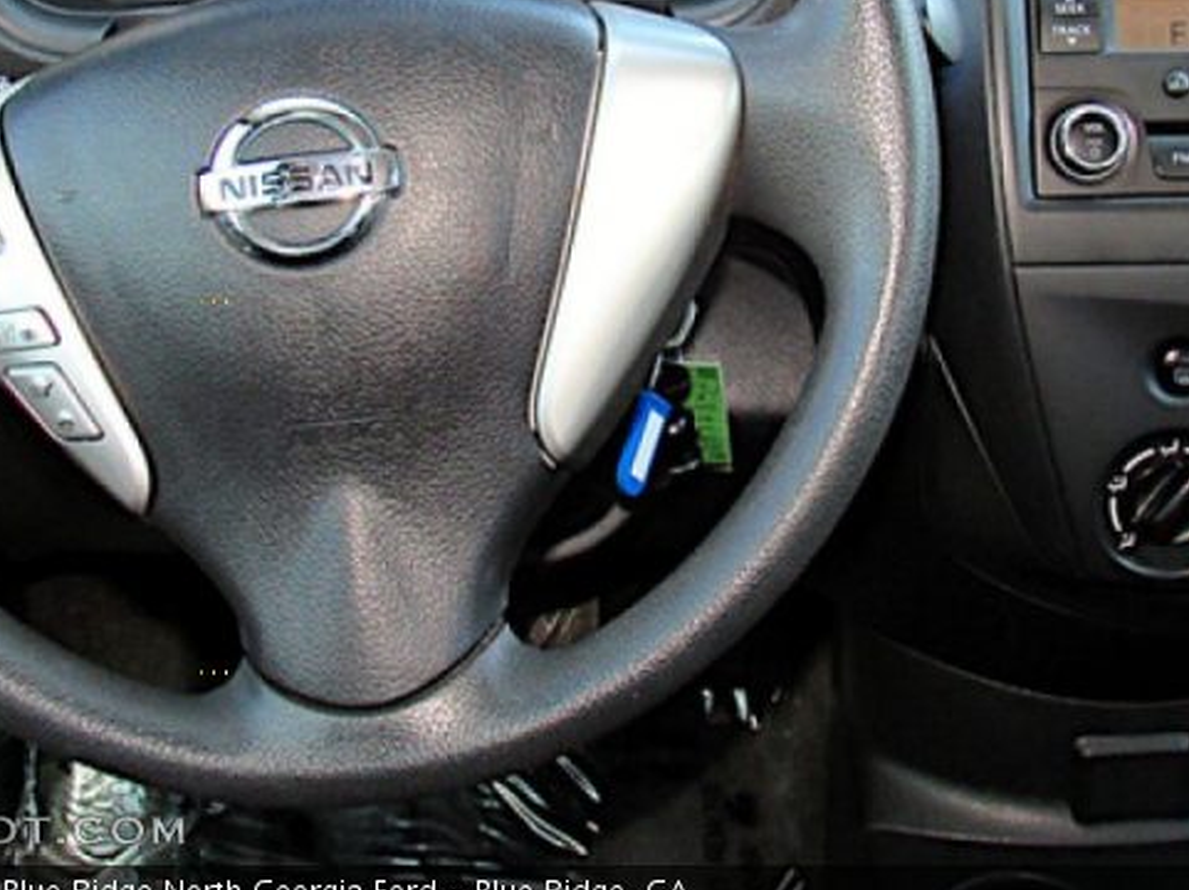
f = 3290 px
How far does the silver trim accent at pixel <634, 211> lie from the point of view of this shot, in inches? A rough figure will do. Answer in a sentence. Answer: The silver trim accent at pixel <634, 211> lies at roughly 42 in from the camera.
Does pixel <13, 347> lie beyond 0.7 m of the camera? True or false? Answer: True.
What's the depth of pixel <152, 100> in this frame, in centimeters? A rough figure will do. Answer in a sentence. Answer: The estimated depth of pixel <152, 100> from the camera is 107 cm.
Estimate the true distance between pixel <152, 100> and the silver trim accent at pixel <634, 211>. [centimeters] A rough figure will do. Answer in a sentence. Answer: As the crow flies, pixel <152, 100> to the silver trim accent at pixel <634, 211> is 16 cm.
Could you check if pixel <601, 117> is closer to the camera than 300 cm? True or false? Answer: True.
